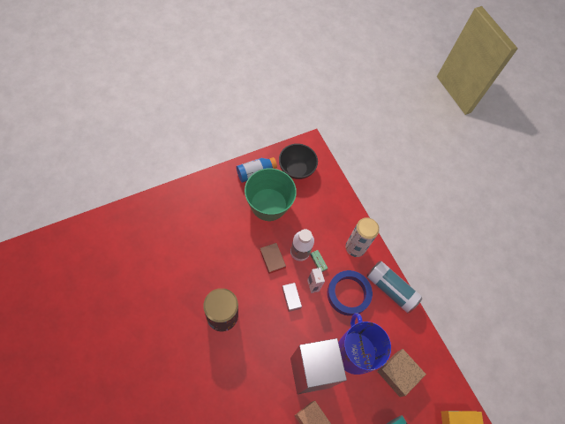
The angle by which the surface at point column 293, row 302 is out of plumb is 89°.
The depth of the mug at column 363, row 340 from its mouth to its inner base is 4.4 inches.
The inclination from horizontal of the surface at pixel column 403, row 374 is 0°.
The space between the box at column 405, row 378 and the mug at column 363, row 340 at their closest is 0.5 inches.
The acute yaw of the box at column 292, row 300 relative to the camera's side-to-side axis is 75°.
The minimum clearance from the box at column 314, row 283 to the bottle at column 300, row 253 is 2.0 inches.
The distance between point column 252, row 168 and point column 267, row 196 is 3.3 inches.
